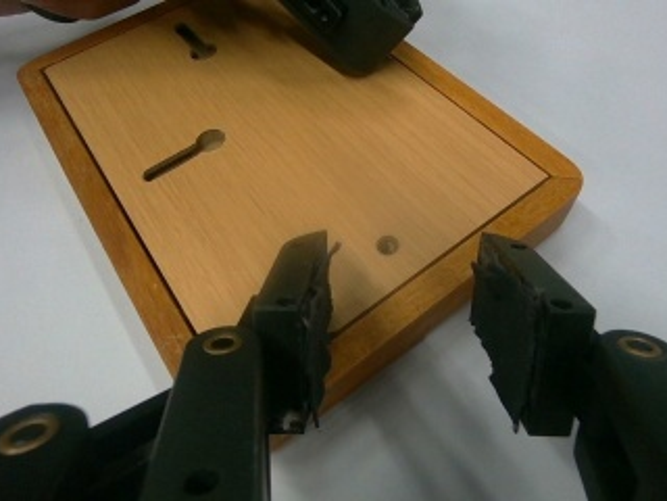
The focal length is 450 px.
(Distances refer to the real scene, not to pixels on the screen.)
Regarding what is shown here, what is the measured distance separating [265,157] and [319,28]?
44 millimetres

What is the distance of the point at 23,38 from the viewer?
8.62 inches

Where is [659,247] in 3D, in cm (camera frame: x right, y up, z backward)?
(9.9, 0.1, -13.1)

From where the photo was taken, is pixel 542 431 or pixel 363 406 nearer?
pixel 542 431

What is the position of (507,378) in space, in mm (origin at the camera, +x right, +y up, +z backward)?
(31, -23, -79)

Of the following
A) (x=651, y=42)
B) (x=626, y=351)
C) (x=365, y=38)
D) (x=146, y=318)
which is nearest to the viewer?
(x=626, y=351)

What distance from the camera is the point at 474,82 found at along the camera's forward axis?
0.175 metres

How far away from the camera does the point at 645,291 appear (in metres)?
0.124

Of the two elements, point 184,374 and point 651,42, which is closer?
point 184,374

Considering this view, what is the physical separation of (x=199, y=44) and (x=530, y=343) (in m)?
0.158

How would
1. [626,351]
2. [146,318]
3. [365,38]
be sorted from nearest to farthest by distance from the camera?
[626,351], [146,318], [365,38]

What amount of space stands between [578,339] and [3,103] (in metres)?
0.230

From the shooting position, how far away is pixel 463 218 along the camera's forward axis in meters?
0.119

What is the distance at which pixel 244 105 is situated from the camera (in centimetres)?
15.1

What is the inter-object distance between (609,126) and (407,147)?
0.082 meters

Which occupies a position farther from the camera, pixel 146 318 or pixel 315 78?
pixel 315 78

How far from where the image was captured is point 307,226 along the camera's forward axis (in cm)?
12.3

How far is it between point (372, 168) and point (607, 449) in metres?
0.091

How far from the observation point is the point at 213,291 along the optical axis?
0.117 m

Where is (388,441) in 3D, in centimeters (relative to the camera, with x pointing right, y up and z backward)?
(1.4, -4.7, -11.1)

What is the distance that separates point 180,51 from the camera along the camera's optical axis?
0.556 ft

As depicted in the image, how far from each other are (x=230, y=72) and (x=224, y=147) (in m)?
0.036

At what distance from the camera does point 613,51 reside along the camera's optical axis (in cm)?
17.8
